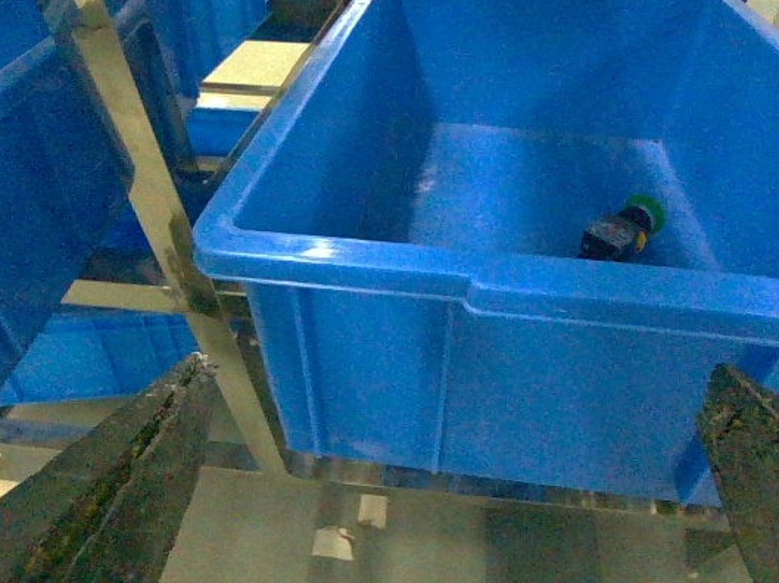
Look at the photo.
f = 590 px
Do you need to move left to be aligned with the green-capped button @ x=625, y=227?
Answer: Nope
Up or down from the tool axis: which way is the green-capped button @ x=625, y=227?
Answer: Down
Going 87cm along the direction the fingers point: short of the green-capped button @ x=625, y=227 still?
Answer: Nope
